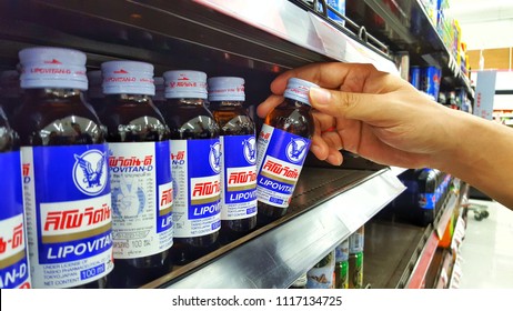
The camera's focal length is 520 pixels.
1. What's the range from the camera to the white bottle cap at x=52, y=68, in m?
0.258
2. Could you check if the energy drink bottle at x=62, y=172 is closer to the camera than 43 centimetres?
Yes.
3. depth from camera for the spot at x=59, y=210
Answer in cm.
25.5
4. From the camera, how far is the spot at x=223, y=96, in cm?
36.7
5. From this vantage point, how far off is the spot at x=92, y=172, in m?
0.262
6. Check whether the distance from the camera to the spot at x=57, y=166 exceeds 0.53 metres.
No.
